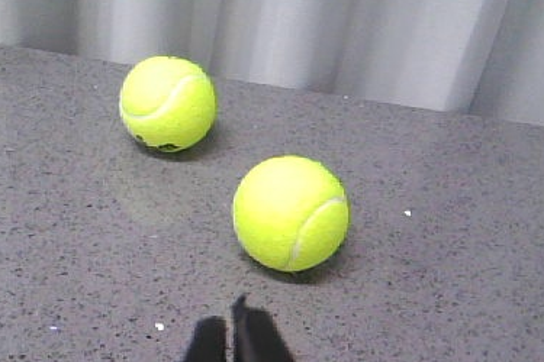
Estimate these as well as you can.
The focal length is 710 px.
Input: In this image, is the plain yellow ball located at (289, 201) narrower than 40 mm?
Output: No.
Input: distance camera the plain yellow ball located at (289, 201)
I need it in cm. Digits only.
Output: 38.8
